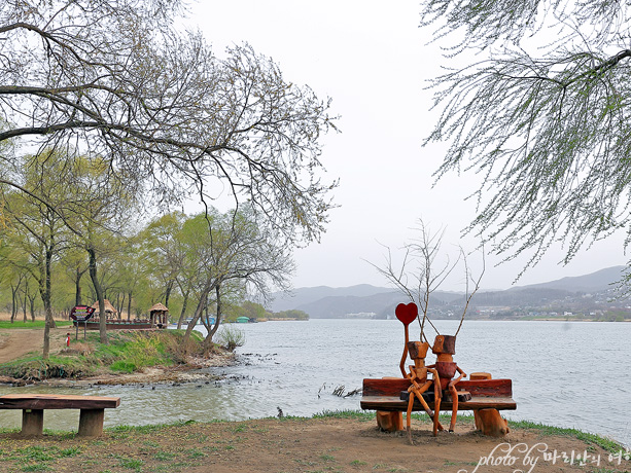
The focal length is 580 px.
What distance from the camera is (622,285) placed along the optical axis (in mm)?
4930

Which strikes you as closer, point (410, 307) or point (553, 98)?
point (553, 98)

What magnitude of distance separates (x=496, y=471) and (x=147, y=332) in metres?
31.1

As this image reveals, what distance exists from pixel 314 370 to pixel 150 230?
45.5ft

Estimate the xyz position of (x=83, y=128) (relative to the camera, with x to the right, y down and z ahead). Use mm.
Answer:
(-2951, -1385, 7363)

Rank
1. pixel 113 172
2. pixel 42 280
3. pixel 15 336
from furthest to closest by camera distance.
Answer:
pixel 15 336 → pixel 42 280 → pixel 113 172

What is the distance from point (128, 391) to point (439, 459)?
18.2 m

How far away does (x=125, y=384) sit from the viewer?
2412cm

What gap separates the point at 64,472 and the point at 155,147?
13.0 ft

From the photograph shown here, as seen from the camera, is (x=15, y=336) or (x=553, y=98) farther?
(x=15, y=336)

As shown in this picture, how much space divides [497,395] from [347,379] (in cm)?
2179

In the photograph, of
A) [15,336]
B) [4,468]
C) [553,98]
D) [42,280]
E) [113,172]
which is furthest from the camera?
[15,336]

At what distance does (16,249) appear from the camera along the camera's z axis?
1077 inches

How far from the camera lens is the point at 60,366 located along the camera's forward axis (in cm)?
2415

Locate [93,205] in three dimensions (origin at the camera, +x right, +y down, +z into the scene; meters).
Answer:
(-3.22, -0.46, 8.39)

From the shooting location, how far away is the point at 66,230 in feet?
82.3

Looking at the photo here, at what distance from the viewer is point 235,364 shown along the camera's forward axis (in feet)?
118

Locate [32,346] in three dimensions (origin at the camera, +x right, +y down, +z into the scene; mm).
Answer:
(-14295, 5530, 29360)

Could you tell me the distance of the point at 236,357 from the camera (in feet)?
131

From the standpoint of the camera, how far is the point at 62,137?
781 cm

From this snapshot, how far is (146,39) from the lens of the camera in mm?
7578

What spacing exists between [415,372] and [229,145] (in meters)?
4.20

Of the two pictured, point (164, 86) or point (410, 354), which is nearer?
point (164, 86)
